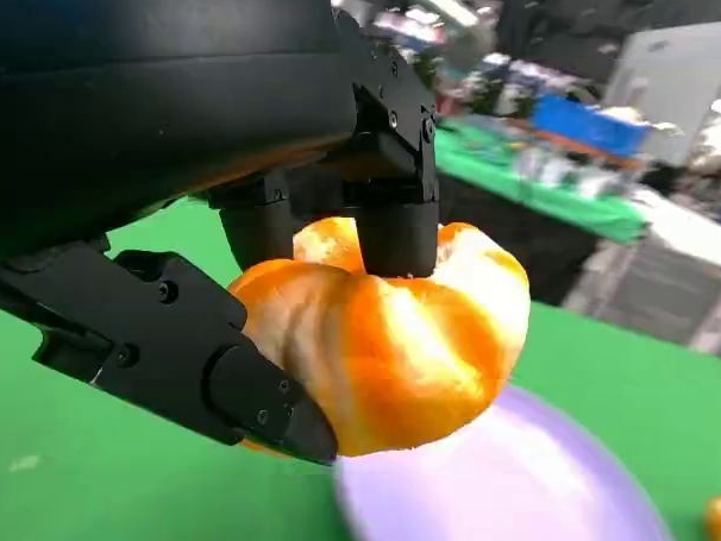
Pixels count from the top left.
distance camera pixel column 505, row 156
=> 1160 mm
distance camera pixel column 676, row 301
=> 1086 mm
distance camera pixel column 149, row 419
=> 270 mm
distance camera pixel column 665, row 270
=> 1055 mm
